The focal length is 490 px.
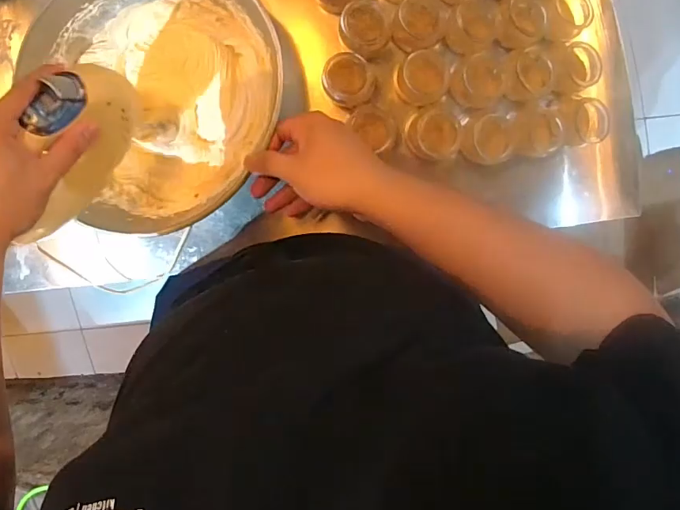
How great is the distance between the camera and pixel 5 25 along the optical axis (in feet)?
1.802

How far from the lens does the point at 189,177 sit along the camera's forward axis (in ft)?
1.790

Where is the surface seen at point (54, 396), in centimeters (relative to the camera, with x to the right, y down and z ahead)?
(-94.4, 49.4, 139.4)

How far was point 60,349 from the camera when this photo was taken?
1.524 metres

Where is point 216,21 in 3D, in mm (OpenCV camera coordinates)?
(-128, -270, 501)

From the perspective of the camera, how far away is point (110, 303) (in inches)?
58.24

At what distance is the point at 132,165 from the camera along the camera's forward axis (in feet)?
1.820

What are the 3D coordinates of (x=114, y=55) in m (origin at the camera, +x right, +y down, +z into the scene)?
(-0.267, -0.253, 0.523)

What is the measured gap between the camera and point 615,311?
0.339 metres

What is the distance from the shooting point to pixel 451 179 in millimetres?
604

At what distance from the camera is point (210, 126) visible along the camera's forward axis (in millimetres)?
535

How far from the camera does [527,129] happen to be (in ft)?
1.809
